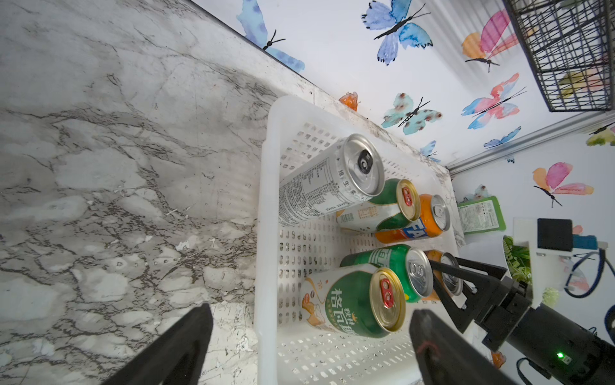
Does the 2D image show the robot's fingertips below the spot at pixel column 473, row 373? no
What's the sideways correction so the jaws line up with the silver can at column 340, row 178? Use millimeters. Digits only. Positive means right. +25
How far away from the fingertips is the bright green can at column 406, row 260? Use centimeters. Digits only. 18.5
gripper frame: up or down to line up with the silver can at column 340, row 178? up
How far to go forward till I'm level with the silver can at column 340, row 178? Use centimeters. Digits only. 10.0
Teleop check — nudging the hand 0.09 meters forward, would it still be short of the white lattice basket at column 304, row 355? no
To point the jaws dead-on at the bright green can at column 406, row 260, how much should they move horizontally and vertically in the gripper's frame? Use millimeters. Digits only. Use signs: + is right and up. [+109, -82]
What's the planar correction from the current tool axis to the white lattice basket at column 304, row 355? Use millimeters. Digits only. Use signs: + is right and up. [-6, -144]
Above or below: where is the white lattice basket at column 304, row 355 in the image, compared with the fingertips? below
